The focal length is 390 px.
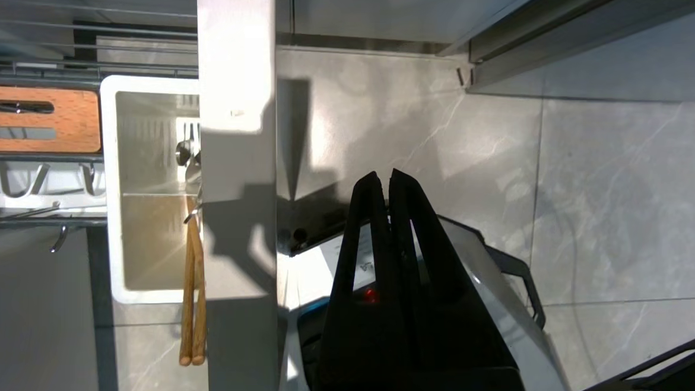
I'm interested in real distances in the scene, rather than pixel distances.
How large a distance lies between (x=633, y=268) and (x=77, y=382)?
1.33 meters

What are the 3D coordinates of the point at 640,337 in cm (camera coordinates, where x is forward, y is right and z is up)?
(110.7, 87.6, -42.5)

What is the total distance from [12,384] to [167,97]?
0.52m

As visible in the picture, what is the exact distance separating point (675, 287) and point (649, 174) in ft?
1.21

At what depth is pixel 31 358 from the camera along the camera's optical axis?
0.58 m

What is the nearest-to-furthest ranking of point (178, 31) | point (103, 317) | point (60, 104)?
1. point (60, 104)
2. point (178, 31)
3. point (103, 317)

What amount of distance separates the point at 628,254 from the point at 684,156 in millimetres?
288

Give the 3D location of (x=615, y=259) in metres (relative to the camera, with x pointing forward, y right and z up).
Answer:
(1.014, 0.729, -0.174)

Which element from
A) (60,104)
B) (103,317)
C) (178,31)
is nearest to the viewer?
(60,104)

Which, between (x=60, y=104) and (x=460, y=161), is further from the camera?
(x=460, y=161)

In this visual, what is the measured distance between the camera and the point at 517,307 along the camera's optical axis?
2.039 feet

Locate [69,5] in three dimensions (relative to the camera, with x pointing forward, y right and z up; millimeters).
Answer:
(508, -358, 245)

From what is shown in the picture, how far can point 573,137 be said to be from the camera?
916 mm

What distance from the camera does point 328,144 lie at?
86.4 cm

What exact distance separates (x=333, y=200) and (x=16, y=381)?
0.60m

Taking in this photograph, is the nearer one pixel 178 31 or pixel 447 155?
pixel 178 31

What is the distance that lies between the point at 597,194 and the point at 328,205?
68.7 centimetres

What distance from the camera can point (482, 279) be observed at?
0.61 m

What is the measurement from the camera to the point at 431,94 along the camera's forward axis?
0.88 metres

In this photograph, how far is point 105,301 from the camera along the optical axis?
851 millimetres

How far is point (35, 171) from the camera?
57.0cm

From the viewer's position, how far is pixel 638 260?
102.6cm
